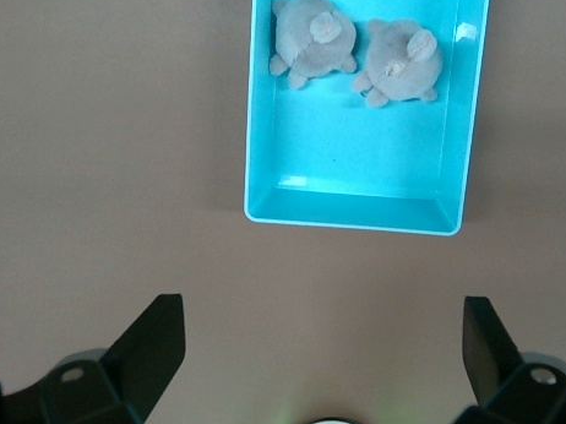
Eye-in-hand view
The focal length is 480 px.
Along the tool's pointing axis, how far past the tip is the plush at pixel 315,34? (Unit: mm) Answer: Approx. 347 mm
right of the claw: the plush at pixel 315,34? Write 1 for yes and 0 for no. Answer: 0
